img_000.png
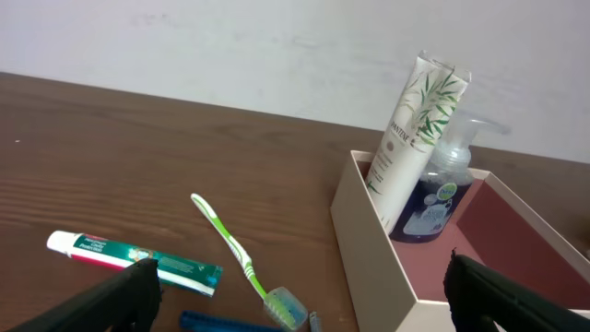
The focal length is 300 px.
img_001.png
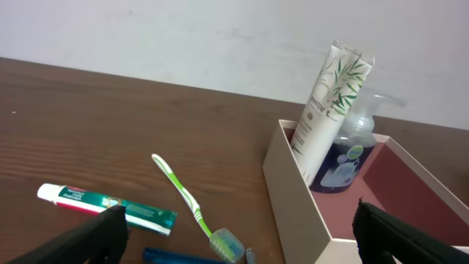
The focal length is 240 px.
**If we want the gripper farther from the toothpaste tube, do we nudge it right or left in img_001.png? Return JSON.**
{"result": "right"}

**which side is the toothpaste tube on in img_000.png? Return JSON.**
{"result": "left"}

